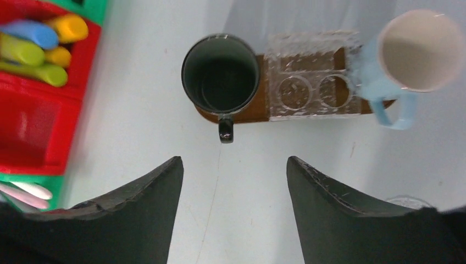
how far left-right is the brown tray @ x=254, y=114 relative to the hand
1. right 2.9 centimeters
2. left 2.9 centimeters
1. right 2.9 centimeters
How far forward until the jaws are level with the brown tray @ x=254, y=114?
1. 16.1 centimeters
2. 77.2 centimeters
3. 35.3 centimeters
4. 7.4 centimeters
1. 16.1 centimeters
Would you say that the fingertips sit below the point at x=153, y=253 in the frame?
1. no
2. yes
1. no
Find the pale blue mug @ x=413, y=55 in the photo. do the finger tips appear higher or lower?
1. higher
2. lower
2. lower
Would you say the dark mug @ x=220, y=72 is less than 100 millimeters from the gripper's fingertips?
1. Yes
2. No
2. No
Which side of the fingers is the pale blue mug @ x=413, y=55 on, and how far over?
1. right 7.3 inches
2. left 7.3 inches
1. right 7.3 inches
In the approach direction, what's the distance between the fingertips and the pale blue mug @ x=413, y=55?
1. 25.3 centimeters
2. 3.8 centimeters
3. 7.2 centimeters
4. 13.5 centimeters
4. 13.5 centimeters
